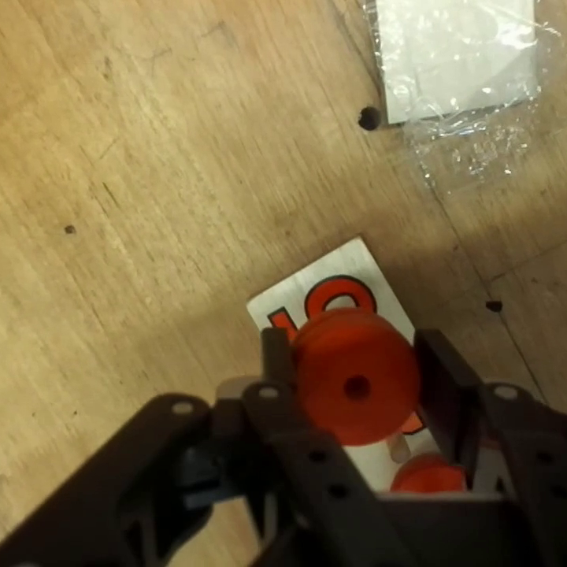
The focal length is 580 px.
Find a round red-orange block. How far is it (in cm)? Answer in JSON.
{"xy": [357, 365], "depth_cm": 16.1}
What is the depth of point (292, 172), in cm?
23.4
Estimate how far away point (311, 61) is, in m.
0.227
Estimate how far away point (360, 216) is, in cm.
23.4
